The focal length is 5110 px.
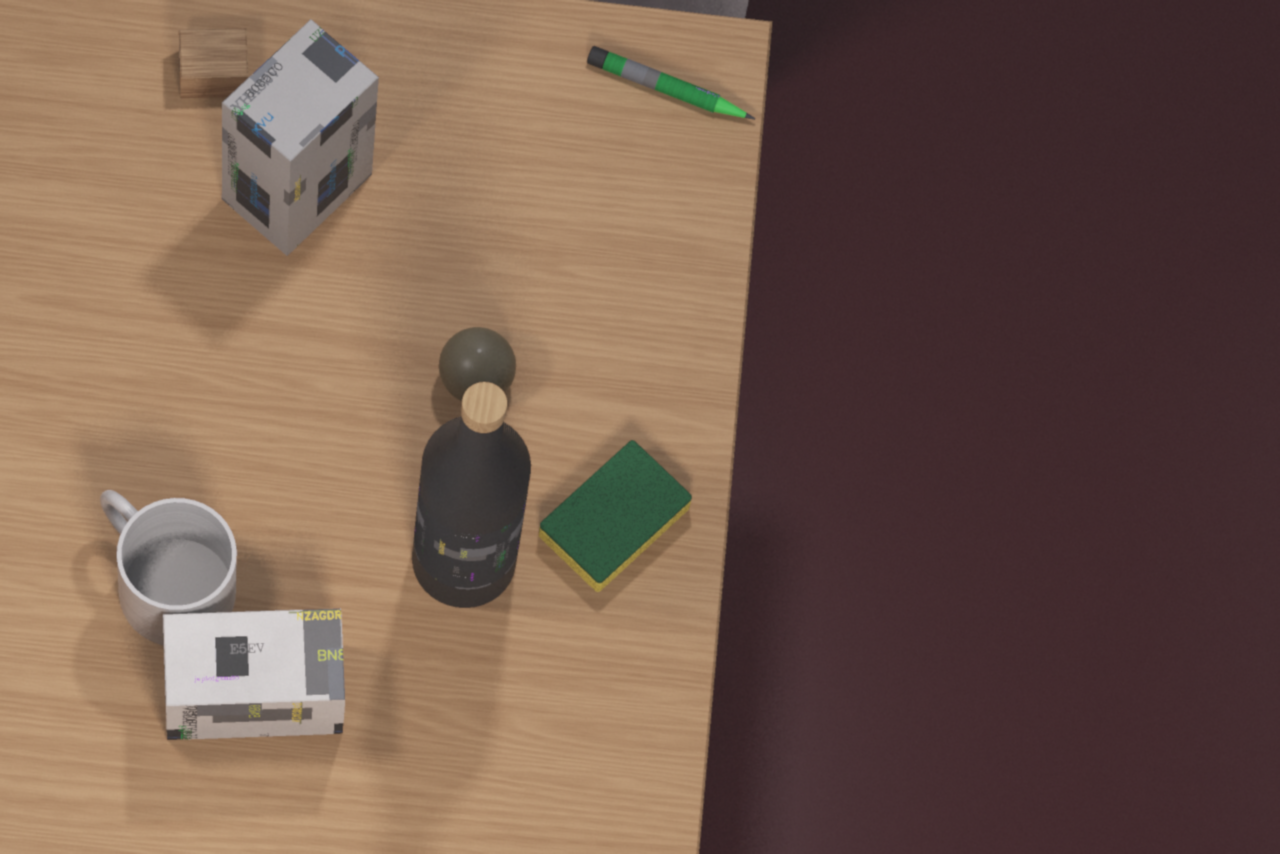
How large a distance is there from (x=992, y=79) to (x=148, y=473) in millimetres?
1278

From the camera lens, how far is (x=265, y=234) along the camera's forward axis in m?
3.782

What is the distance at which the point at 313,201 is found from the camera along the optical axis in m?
3.740

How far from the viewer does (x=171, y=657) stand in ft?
11.742

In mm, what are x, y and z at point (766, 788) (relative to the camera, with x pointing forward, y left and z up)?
(4457, -110, -315)

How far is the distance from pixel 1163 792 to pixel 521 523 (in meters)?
1.068

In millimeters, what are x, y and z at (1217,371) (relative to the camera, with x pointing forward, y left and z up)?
(4639, -524, 50)

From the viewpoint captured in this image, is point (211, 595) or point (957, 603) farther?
point (957, 603)

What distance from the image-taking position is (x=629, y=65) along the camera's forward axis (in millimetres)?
3847

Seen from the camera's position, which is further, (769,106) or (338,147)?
(769,106)

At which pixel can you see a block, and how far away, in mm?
(212, 62), 3796 mm

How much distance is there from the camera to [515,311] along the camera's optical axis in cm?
378.1

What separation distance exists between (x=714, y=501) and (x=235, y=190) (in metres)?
0.420

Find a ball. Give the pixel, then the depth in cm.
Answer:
(476,361), 370.3 cm

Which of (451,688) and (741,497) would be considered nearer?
(451,688)

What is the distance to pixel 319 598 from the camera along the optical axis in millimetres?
3685

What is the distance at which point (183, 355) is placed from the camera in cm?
374.7

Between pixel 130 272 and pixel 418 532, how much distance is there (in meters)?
0.324

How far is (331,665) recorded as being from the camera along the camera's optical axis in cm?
358.6
